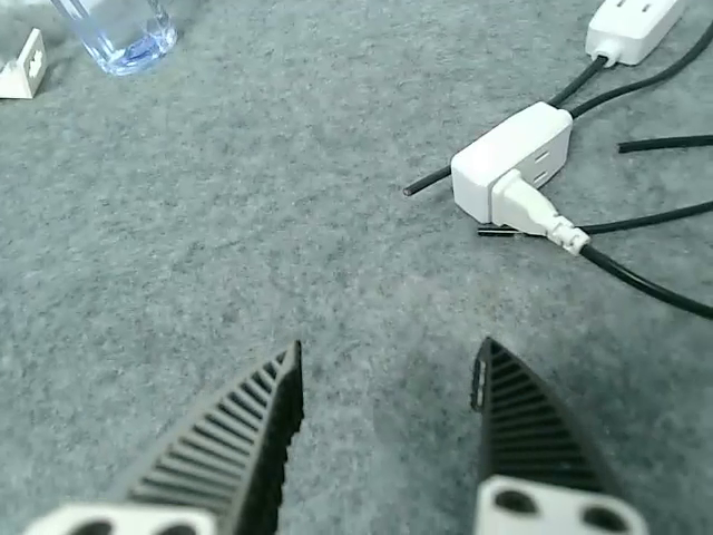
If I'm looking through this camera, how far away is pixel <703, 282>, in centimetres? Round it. 17cm from the camera.
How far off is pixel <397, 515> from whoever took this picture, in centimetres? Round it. 15cm, roughly.
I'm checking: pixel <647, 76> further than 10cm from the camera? yes
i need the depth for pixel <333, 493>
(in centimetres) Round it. It's 16cm away.
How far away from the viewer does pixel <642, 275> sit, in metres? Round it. Roughly 0.17m from the viewpoint.
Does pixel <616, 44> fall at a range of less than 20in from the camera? yes
